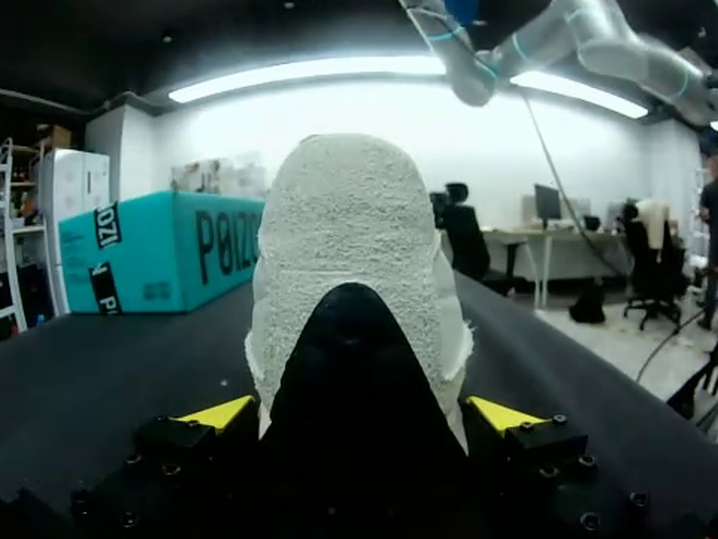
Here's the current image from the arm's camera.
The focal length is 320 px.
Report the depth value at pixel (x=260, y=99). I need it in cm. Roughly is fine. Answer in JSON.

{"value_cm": 312}

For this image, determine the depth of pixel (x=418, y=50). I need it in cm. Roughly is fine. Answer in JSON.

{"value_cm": 261}

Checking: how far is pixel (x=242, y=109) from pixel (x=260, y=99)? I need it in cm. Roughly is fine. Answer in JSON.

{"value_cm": 24}

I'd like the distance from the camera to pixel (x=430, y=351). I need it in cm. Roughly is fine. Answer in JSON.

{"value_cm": 7}

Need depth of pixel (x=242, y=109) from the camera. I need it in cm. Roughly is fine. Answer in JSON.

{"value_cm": 314}

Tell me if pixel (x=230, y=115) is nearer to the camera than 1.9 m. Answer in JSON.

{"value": false}

